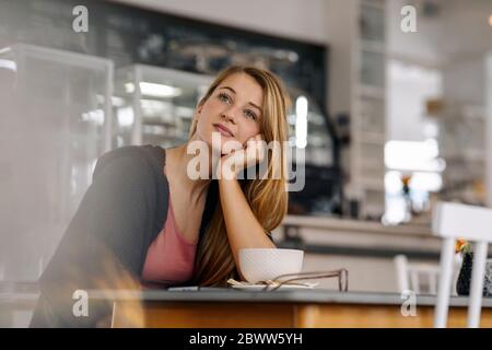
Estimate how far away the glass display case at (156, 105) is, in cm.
481.0
